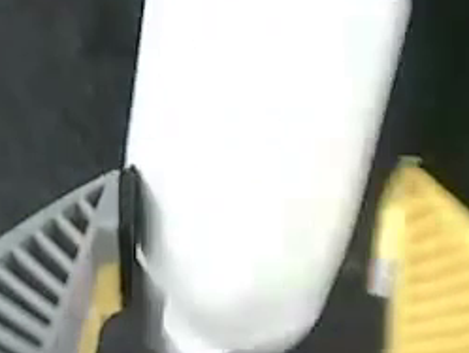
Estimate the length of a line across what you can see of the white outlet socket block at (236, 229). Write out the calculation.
Actual span ≈ 3.1 cm
Opposite edges: (121, 215), (347, 243)
Span in pixels = √((347 - 121)² + (243 - 215)²) = 228 px
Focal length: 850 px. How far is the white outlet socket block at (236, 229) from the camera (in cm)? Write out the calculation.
Distance from the camera = focal length × actual span / span in pixels = 850 × 3.1 / 228 = 11.6 cm
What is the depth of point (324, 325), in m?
0.132
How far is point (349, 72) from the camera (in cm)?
10.5
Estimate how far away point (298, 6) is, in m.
0.104
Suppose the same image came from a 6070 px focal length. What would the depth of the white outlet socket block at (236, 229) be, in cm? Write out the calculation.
Distance from the camera = focal length × actual span / span in pixels = 6070 × 3.1 / 228 = 82.5 cm
